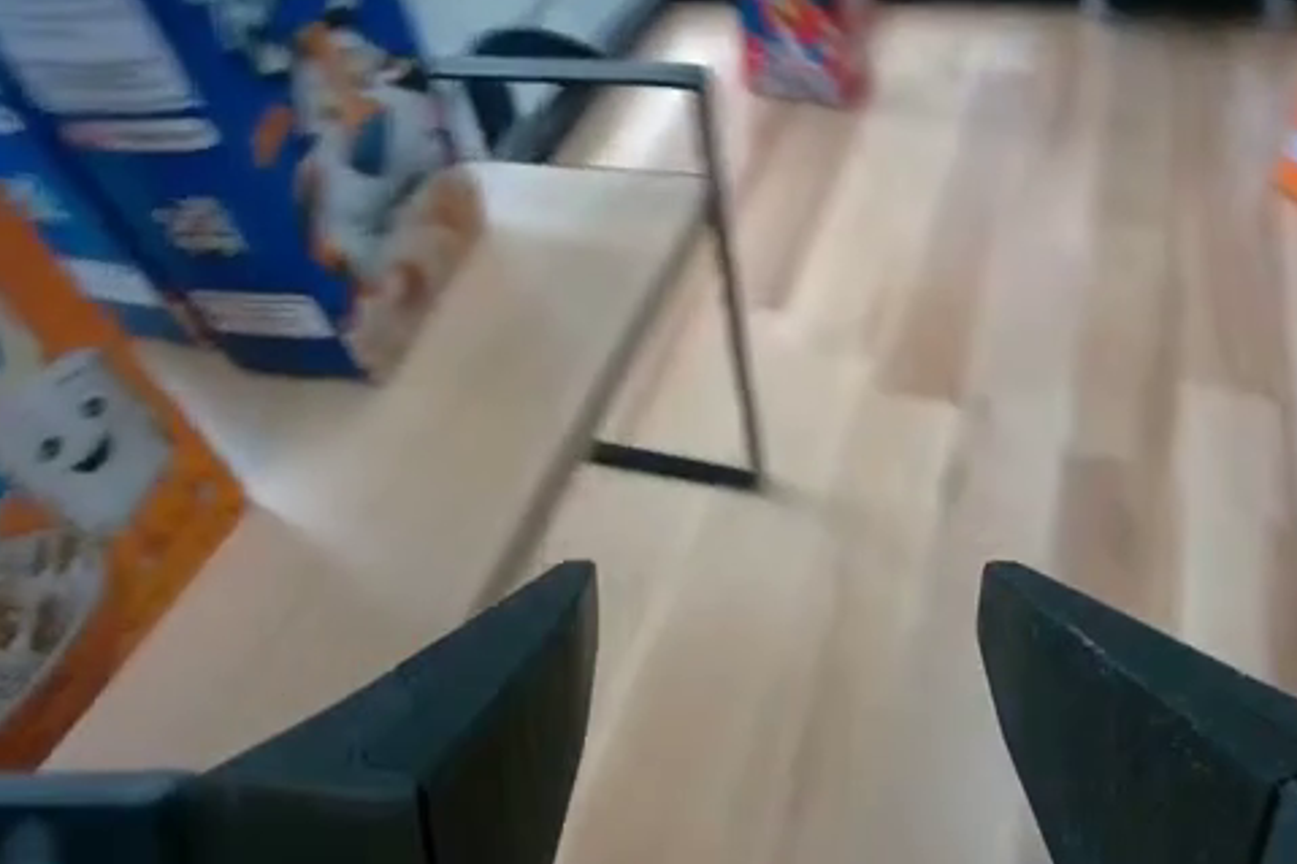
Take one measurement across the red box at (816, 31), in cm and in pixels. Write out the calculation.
Actual span: about 7.7 cm
Edge pixels: (743, 31), (867, 31)
Apparent span = 867 - 743 = 124 px
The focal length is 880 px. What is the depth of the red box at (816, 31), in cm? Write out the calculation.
Distance from the camera = focal length * actual span / apparent span = 880 * 7.7 / 124 = 54.6 cm
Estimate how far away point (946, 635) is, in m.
0.313
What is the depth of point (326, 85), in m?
0.187
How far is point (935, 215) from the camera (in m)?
0.471
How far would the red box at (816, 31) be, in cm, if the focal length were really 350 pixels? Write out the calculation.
Distance from the camera = focal length * actual span / apparent span = 350 * 7.7 / 124 = 21.7 cm
